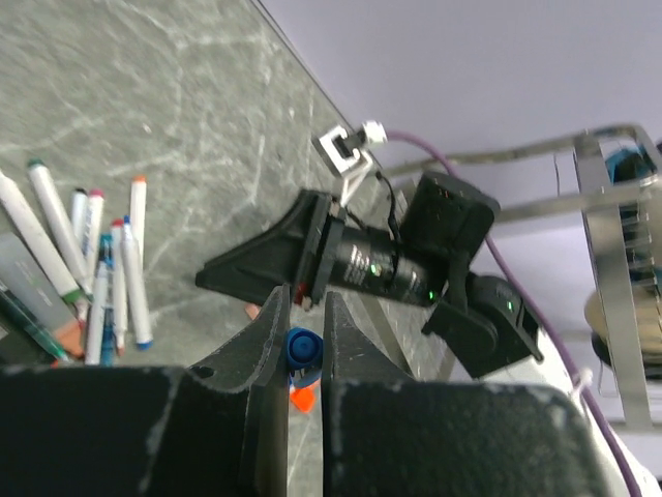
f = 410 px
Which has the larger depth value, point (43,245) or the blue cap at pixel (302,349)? Point (43,245)
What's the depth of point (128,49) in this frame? About 15.0 inches
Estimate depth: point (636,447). About 27.7 inches
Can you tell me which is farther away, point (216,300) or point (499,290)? Point (216,300)
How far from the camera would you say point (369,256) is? About 13.4 inches
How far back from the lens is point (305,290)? About 13.0 inches
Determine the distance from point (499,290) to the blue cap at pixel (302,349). About 10.7 inches
